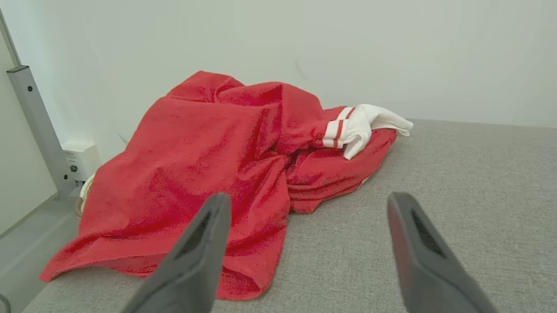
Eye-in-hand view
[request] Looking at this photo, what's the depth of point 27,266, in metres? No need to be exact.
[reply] Approximately 0.89 metres
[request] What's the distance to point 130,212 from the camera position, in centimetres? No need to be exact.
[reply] Approximately 34 centimetres
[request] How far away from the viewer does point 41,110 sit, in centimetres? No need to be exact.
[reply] Approximately 88 centimetres
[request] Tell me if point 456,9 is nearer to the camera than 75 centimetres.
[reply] Yes
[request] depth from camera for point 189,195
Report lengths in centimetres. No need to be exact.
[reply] Approximately 33 centimetres
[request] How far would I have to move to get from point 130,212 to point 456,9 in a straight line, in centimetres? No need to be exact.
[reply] Approximately 52 centimetres
